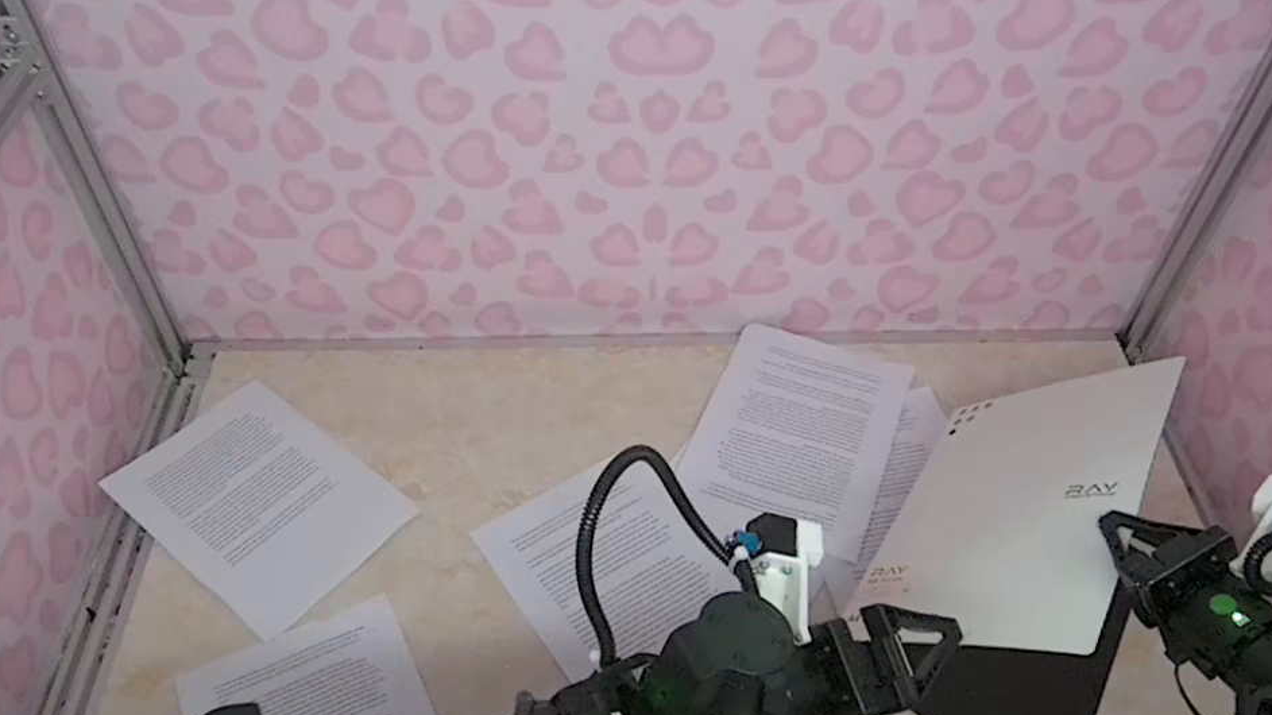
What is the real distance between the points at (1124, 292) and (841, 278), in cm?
34.4
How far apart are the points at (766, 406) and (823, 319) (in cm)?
16.5
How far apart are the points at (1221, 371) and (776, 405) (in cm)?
49.4
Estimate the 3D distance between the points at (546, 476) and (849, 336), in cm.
43.3
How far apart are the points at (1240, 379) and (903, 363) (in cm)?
35.3
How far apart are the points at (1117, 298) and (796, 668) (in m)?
0.83
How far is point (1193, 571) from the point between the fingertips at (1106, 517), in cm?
10.5
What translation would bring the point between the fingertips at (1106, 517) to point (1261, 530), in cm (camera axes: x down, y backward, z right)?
0.1, 9.2, 5.9
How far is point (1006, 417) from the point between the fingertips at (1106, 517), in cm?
24.3
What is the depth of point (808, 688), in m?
0.65
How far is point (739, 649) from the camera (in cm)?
56.7
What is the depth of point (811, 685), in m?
0.65
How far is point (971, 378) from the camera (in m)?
1.21
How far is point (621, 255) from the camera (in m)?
1.17
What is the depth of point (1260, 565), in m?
0.65
